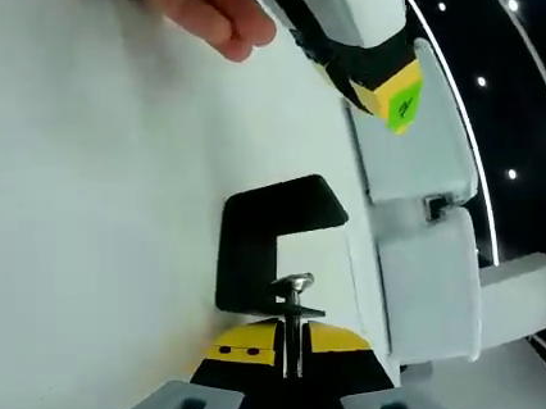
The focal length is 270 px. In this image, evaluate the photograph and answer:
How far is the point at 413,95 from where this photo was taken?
10.2 cm

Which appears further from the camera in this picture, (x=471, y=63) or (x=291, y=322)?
(x=471, y=63)

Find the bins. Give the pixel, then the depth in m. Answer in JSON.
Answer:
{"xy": [426, 267], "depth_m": 0.558}

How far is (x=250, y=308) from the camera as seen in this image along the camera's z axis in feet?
0.38

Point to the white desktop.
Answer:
(51,216)

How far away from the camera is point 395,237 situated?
621mm

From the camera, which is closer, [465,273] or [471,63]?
[465,273]

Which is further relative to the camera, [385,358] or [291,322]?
[385,358]

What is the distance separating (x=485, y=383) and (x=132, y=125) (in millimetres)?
3987

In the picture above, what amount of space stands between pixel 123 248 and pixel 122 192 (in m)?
0.02

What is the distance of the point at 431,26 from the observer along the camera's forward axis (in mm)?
3045

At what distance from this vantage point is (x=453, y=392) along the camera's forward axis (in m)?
2.16

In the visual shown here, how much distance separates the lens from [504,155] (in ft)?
9.74

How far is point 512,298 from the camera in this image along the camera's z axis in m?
1.84

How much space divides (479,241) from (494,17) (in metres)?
3.65

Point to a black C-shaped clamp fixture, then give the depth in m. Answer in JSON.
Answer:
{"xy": [255, 231], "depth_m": 0.140}

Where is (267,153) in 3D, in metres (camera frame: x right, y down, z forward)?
(-0.004, -0.038, 0.196)

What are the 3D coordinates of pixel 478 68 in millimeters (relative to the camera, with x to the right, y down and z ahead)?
(3093, -2046, 2827)

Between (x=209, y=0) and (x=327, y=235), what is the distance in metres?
0.24

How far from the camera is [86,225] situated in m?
0.07
